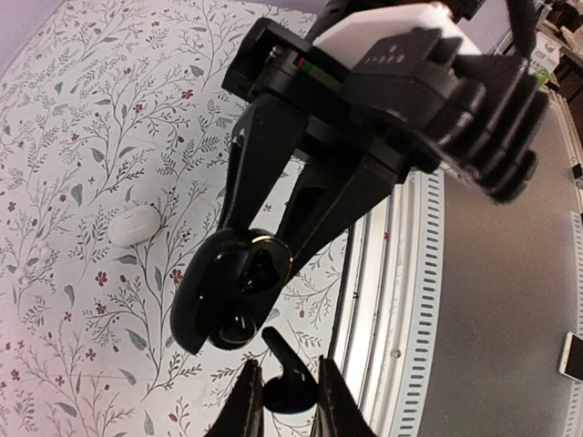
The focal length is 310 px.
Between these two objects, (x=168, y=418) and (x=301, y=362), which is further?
(x=168, y=418)

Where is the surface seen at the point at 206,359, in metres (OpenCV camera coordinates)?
(-0.089, 0.157, 0.305)

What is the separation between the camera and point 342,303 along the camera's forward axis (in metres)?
0.342

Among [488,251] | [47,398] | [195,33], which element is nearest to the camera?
[47,398]

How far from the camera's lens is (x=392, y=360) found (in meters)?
0.323

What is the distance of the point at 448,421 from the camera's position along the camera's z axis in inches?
11.81

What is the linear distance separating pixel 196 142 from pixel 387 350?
1.155ft

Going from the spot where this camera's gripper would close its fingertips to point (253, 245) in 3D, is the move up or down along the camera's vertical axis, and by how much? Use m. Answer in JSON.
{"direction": "up", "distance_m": 0.040}

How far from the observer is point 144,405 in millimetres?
277

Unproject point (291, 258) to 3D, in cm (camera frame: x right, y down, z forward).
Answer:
(0.1, 1.8, 12.4)

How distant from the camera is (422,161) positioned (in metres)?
0.135

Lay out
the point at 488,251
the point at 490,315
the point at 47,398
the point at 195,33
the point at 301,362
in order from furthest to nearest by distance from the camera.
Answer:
the point at 195,33, the point at 488,251, the point at 490,315, the point at 47,398, the point at 301,362

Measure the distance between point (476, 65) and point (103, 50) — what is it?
0.594 meters

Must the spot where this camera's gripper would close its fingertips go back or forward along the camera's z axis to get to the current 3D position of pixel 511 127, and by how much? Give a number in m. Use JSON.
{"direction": "back", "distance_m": 0.052}

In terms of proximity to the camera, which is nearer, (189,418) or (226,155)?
(189,418)

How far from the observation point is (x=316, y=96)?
110 mm

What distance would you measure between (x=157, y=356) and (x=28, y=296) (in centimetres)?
19.7

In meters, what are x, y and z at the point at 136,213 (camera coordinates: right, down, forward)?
(-0.174, -0.001, 0.325)

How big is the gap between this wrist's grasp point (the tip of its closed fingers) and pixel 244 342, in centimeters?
2.9

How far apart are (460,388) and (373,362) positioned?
135 mm

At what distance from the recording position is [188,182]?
1.212ft

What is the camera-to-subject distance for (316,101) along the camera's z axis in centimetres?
11.1

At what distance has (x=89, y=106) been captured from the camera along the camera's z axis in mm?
392

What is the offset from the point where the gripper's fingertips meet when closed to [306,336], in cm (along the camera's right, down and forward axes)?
(1.9, 8.3, 23.1)

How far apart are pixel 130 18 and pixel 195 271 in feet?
1.985

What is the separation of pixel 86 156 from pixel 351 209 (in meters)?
0.398

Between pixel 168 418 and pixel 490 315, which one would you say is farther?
pixel 490 315
